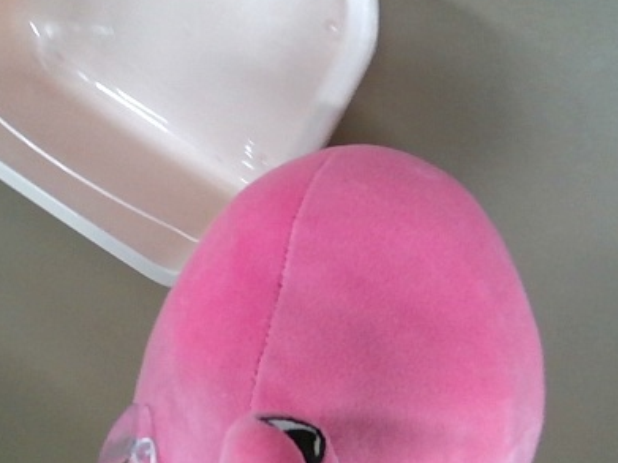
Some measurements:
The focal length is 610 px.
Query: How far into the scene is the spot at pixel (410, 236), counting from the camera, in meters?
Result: About 0.192 m from the camera.
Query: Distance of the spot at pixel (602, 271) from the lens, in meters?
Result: Maybe 0.438 m.
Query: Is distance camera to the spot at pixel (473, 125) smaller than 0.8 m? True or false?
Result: true
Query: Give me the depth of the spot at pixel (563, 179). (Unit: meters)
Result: Around 0.432 m.
